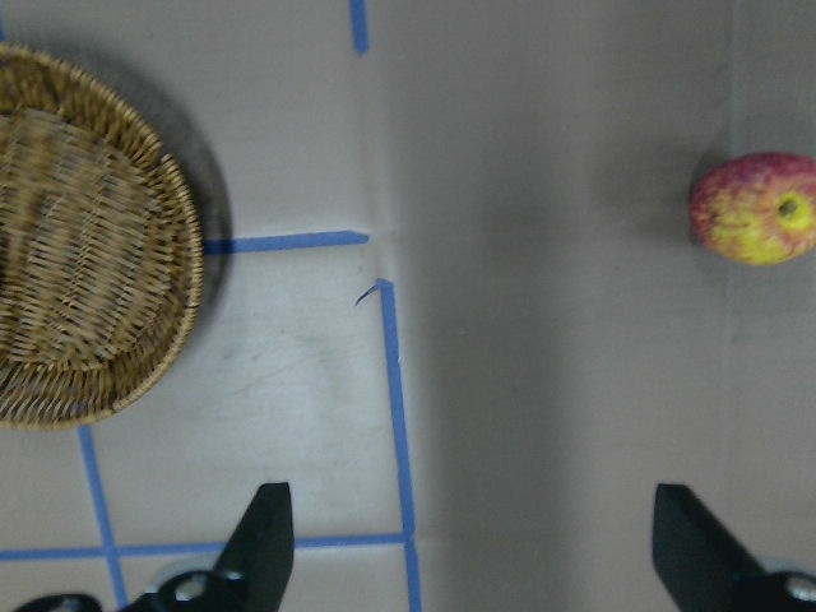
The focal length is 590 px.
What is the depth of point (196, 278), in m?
0.372
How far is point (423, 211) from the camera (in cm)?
39.8
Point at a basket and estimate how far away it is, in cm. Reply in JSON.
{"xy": [100, 232], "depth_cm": 40.0}
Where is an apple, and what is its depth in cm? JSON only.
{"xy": [752, 211], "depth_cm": 33.4}
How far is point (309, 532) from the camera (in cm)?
45.5
